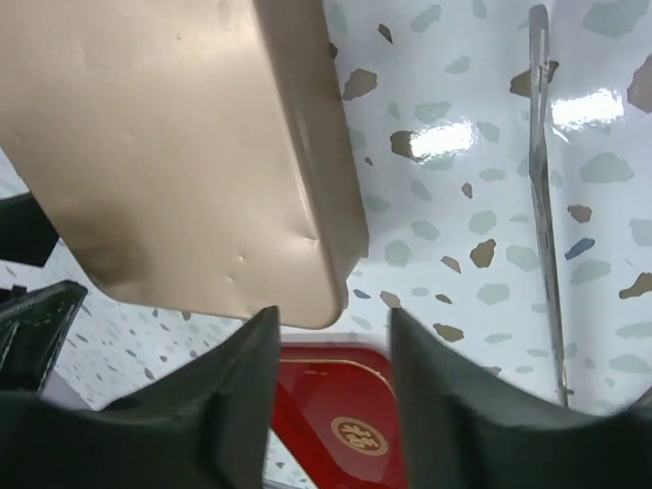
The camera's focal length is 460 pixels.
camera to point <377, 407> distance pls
371 millimeters
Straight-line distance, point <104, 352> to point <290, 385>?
298 millimeters
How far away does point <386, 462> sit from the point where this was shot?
420 millimeters
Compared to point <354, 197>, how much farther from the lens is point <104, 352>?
332 millimeters
